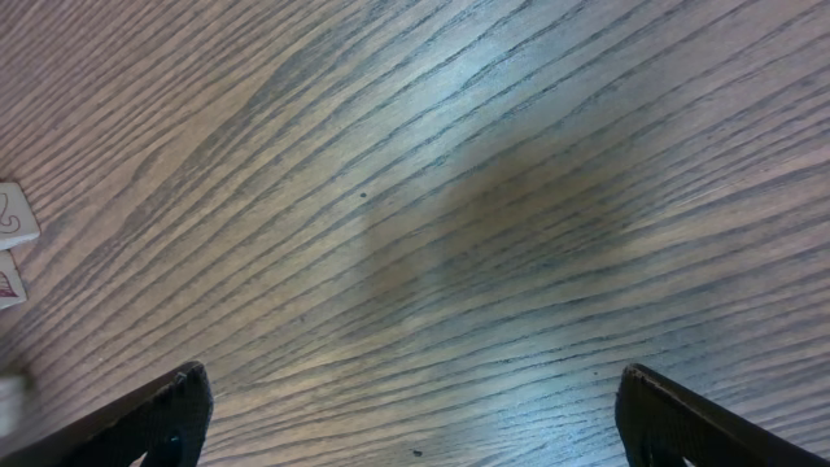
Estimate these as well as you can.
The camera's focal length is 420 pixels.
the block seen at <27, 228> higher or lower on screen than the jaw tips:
higher
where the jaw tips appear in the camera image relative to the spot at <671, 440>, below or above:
above
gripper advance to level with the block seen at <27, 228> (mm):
121
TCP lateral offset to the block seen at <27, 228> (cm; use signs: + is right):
-20
